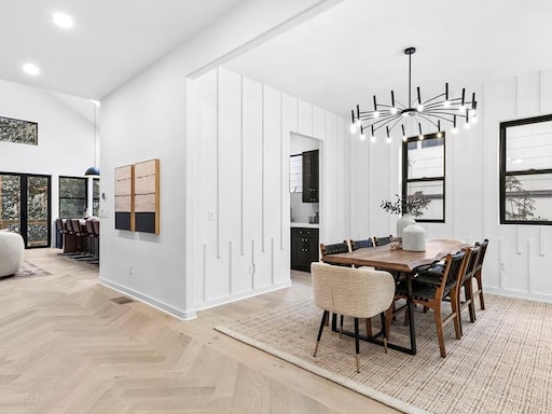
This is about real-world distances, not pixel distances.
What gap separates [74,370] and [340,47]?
3714 millimetres

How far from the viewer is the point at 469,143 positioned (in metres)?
4.70

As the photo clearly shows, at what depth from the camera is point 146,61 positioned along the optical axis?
388 centimetres

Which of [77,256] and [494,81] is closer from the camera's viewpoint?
[494,81]

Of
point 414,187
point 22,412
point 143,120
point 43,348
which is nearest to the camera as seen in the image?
point 22,412

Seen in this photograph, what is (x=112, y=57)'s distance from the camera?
3739 millimetres

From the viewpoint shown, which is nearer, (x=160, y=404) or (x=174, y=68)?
(x=160, y=404)

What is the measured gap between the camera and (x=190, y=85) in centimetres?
348

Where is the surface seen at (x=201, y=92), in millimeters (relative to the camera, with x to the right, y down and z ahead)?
(-853, -1310, 3832)

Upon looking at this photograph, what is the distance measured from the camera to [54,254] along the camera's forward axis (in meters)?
8.22

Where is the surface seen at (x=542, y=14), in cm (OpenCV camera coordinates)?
(238, -171, 295)

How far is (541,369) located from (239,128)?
12.3 ft

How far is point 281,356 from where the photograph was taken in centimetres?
252

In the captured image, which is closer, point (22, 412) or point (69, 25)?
point (22, 412)

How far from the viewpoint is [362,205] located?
5821 millimetres

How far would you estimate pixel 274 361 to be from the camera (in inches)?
96.9

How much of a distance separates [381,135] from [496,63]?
6.42 feet

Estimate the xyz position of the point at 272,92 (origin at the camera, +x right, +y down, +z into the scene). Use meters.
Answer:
(-0.05, -1.62, 4.72)

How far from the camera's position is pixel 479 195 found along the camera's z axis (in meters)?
4.60

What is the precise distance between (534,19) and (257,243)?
3714 millimetres

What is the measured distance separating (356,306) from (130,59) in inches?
140

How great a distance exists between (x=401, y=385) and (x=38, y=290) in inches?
190

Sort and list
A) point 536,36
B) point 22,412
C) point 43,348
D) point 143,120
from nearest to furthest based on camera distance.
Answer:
1. point 22,412
2. point 43,348
3. point 536,36
4. point 143,120
